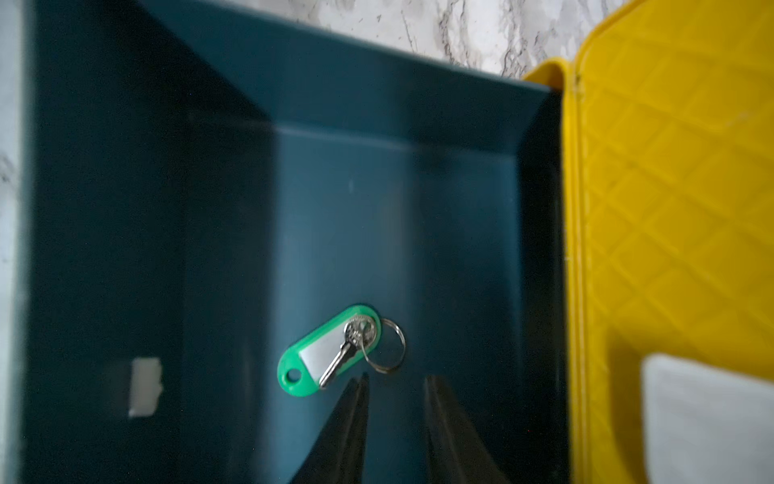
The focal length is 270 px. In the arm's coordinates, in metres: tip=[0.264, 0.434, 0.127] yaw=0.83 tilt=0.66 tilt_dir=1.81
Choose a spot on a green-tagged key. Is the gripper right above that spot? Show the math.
Green-tagged key: at (326, 351)
Where the gripper would land: (362, 363)
Gap right in the image ≈ -0.017 m
Gap up in the image ≈ 0.006 m
Image right, in the arm's axes = (cos(yaw), sin(yaw)) = (cos(0.83), sin(0.83)) = (0.675, 0.738)
Image up, in the arm's axes = (-sin(yaw), cos(yaw)) = (-0.738, 0.675)
Move = gap right × image right + gap up × image up = -0.017 × (0.675, 0.738) + 0.006 × (-0.738, 0.675) = (-0.016, -0.008) m
Target = tip + move = (0.264, 0.434) + (-0.016, -0.008) = (0.248, 0.426) m
Length of the move = √((-0.016)² + (-0.008)²) = 0.018 m
Lined up (within 0.02 m)? 0.018 < 0.02, so yes
